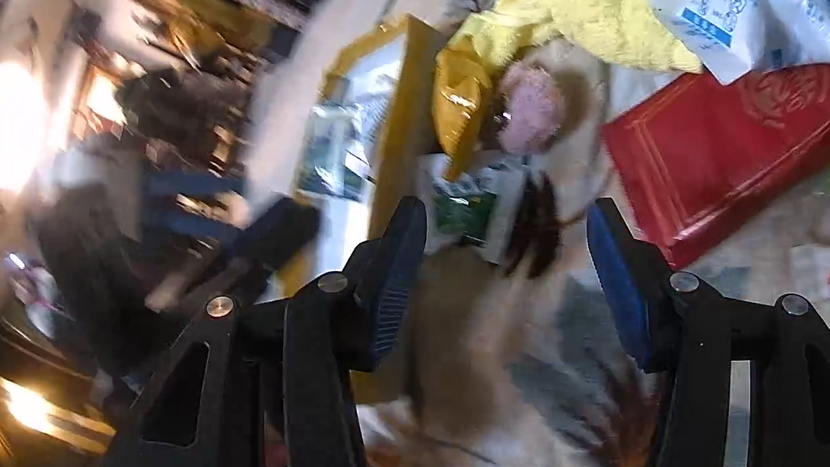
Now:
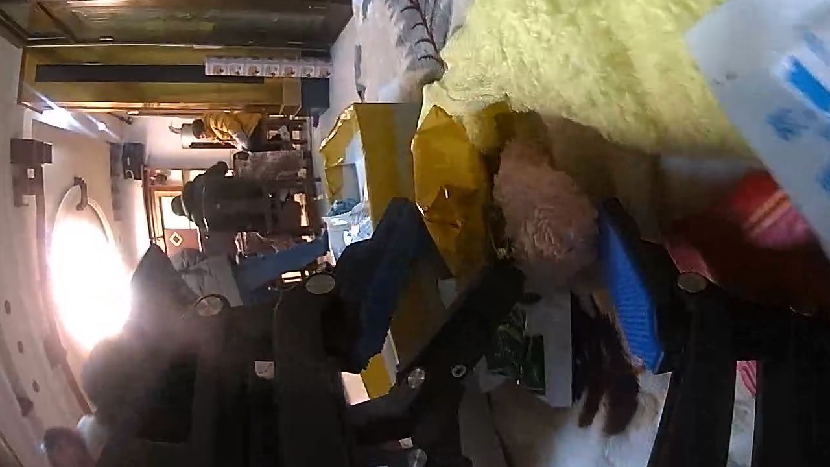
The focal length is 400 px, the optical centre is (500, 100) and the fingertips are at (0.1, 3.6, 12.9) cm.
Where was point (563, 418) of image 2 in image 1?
[489, 275]
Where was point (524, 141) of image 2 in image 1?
[527, 62]
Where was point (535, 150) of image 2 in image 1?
[539, 65]
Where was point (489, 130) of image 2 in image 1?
[513, 47]
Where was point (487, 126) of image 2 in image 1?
[515, 43]
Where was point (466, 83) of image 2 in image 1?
[524, 5]
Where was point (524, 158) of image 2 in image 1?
[532, 65]
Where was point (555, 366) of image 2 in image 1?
[496, 229]
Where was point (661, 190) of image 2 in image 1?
[608, 101]
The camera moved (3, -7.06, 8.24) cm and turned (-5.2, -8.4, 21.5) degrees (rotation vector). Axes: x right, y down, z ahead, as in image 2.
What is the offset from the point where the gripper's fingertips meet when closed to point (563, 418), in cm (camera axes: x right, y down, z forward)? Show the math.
Match in image 1: (489, 275)
Lens distortion: too large to triangulate
Depth by eye ≈ 13.4 cm
Right of the camera ≈ 2.8 cm
Down from the camera ≈ 14.1 cm
From the fingertips = (right, down, depth) - fingertips = (2.8, 14.1, 13.4) - (0.1, 3.6, 12.9) = (2.7, 10.5, 0.5) cm
Between the fingers? no
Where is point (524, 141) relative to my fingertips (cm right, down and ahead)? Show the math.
Match in image 1: (527, 62)
Lens distortion: small
With the camera's turn undone = (527, 62) rotated by (5.2, 8.4, -21.5) degrees = (563, 6)
Disparity in y = 6 - 141 = -135 px
Pixels from centre = 6 - 100 = -94 px
Depth = (focal length · move down - pixels from centre · move ahead) / disparity = (400 · (-7.06) - (-94) · 8.24) / (-135) = (-2824 - (-774.56)) / (-135) = -2049.44 / (-135) = 15.2 cm
Right of the camera = (x - centre x) · depth / focal length = (524 - 500) · 15.2 / 400 = 0.9 cm
Down from the camera = (y - centre y) · depth / focal length = (141 - 100) · 15.2 / 400 = 1.6 cm
From the fingertips = (right, down, depth) - fingertips = (0.9, 1.6, 15.2) - (0.1, 3.6, 12.9) = (0.8, -2.0, 2.3) cm
Between the fingers? no
